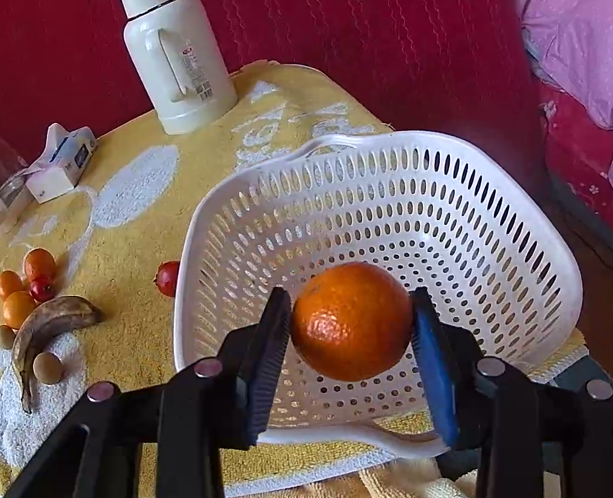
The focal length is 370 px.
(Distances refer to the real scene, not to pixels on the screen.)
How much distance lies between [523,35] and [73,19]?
4.430 ft

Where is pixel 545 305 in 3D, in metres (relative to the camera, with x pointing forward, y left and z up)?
(0.139, -0.105, -0.029)

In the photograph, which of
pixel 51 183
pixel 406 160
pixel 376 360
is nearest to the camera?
pixel 376 360

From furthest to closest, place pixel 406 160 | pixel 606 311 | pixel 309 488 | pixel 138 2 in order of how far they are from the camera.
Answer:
pixel 606 311 → pixel 138 2 → pixel 406 160 → pixel 309 488

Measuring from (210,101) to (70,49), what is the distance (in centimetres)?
62.7

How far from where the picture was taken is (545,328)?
13.2cm

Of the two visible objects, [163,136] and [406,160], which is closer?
[406,160]

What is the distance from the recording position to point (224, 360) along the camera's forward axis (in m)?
0.09

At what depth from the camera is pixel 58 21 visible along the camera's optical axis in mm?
669

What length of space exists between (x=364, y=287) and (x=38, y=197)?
0.59 metres

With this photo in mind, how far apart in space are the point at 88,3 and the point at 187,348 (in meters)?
0.99

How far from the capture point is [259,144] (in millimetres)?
389

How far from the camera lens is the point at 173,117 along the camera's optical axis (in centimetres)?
47.0

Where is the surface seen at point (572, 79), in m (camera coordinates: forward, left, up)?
(0.781, -0.768, 0.475)

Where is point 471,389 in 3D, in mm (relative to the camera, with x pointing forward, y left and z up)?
(73, -36, -33)

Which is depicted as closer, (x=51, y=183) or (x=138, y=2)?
(x=138, y=2)

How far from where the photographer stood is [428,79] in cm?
86.3

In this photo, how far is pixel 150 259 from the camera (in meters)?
0.31

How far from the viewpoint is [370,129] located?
361 mm

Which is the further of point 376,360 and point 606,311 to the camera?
point 606,311

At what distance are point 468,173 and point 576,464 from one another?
17.5cm

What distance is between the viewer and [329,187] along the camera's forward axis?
0.22m

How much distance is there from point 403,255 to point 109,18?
36.69 inches
